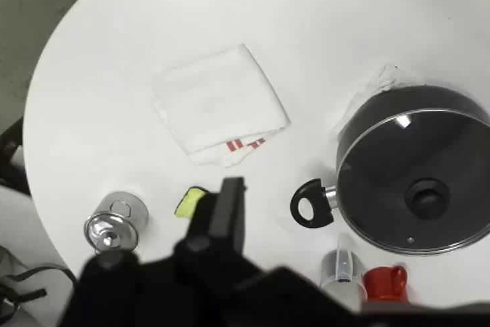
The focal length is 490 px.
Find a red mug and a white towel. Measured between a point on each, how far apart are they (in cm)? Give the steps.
Red mug: at (385, 280), depth ≈ 87.0 cm
White towel: at (217, 105), depth ≈ 76.8 cm
Offset across the image ≈ 41.8 cm
Depth offset = 87.0 - 76.8 = 10.2 cm
Total distance = √(offset across the image² + depth offset²) = √(41.8² + 10.2²) = 43.0 cm
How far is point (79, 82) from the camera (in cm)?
77.7
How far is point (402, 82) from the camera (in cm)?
72.8
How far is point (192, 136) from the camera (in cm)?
79.8
